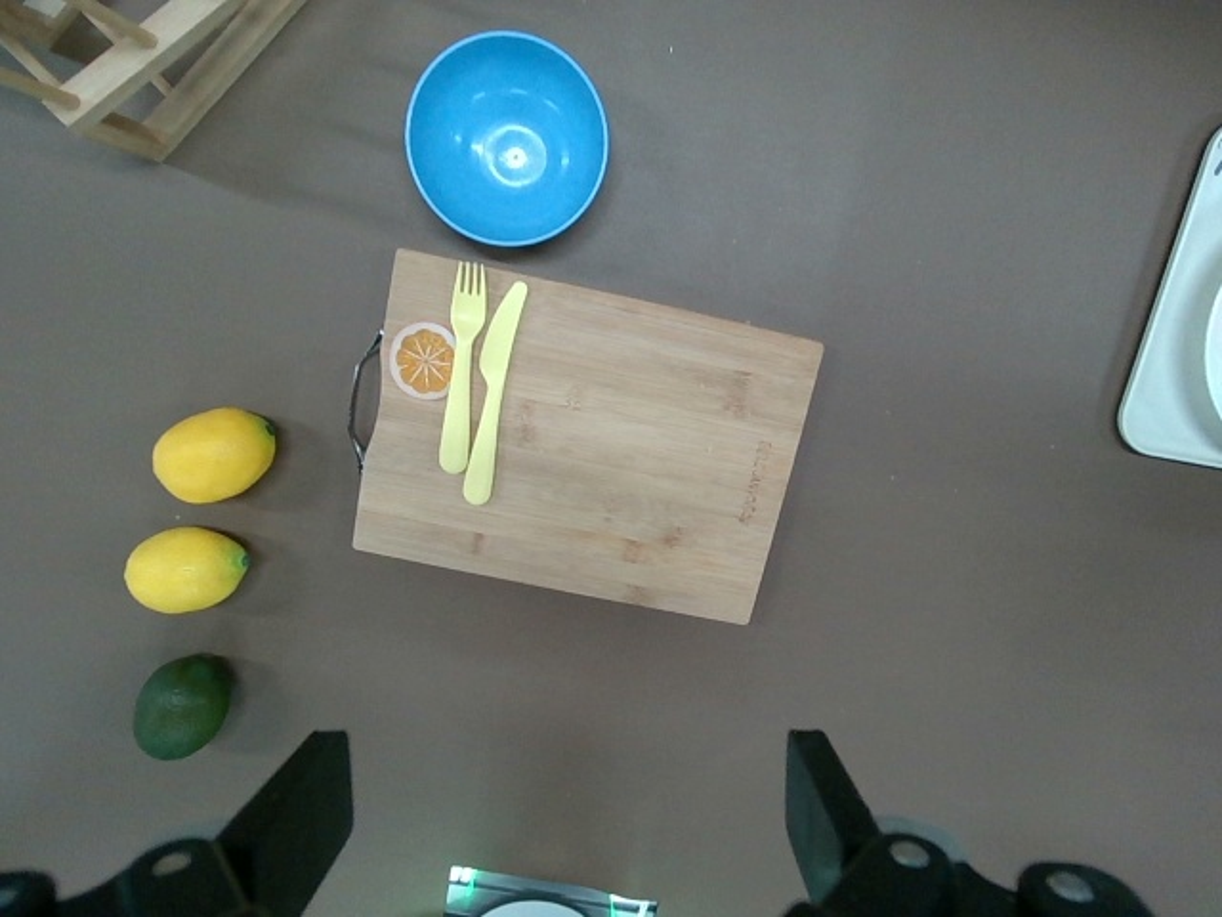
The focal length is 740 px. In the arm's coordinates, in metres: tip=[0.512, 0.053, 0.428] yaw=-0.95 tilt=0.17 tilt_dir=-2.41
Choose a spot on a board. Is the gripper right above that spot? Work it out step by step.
Board: at (594, 459)
Going straight down, the gripper lands at: (592, 410)
Gap right in the picture ≈ 0.000 m
Gap up in the picture ≈ -0.038 m
Picture right, in the arm's axes = (cos(yaw), sin(yaw)) = (cos(-0.95), sin(-0.95)) = (0.582, -0.813)
Picture up, in the arm's axes = (-sin(yaw), cos(yaw)) = (0.813, 0.582)
Move = gap right × picture right + gap up × picture up = 0.000 × (0.582, -0.813) + (-0.038) × (0.813, 0.582) = (-0.031, -0.022) m
Target = tip + move = (0.512, 0.053) + (-0.031, -0.022) = (0.481, 0.031) m
Length of the move = √((-0.031)² + (-0.022)²) = 0.038 m
Lined up (within 0.02 m)? 0.038 ≥ 0.02, so no
